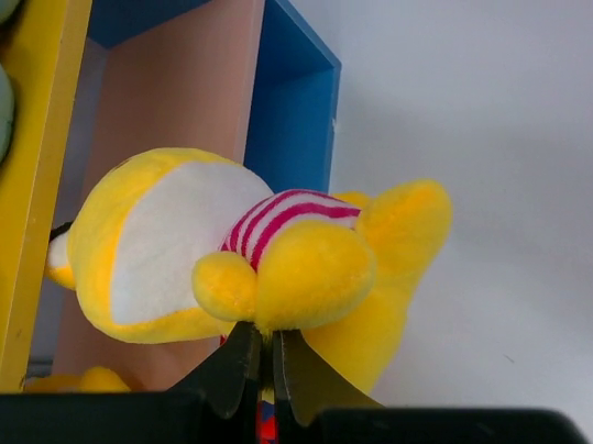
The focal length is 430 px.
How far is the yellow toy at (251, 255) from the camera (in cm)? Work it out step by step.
Actual size ≈ 14.2 cm
Endpoints: (76, 219), (414, 289)
Size in the image = √((414 - 76)² + (289 - 219)²) = 345 px
Depth = focal length × actual size / size in the image = 430 × 14.2 / 345 = 17.7 cm
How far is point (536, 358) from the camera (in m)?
0.301
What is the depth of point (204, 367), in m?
0.093
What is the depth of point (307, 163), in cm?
43.3
